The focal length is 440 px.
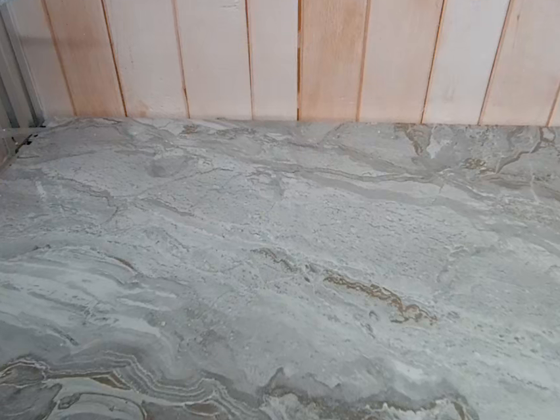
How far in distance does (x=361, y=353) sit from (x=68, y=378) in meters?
0.153

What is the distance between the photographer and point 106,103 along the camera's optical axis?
0.484m

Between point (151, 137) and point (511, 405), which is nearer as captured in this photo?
point (511, 405)

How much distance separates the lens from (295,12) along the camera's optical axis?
42.6 centimetres

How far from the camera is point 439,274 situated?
0.283 metres

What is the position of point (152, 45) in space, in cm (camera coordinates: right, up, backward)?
(-12.5, 15.3, -45.0)

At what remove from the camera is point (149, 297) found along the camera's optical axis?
0.902ft

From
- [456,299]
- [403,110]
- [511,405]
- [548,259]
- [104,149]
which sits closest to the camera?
[511,405]

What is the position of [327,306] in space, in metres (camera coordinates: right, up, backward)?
(0.029, -0.055, -0.266)

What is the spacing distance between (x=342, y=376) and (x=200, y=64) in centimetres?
33.6

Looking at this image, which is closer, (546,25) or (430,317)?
(430,317)

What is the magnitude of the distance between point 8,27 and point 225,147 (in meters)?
0.238

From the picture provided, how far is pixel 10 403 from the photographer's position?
227 millimetres

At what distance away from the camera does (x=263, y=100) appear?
0.473 metres

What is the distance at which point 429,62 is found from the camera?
445 millimetres

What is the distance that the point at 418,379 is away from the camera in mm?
227

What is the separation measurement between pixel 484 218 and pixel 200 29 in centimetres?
31.0

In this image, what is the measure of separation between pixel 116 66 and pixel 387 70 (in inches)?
10.91

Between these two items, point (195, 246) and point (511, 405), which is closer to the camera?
point (511, 405)

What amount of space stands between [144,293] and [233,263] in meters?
0.057

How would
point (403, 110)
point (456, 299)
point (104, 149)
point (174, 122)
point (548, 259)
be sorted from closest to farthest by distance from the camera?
point (456, 299) → point (548, 259) → point (104, 149) → point (174, 122) → point (403, 110)

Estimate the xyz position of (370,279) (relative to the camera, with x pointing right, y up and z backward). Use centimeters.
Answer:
(5.9, -4.2, -28.1)

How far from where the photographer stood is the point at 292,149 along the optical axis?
1.319 feet
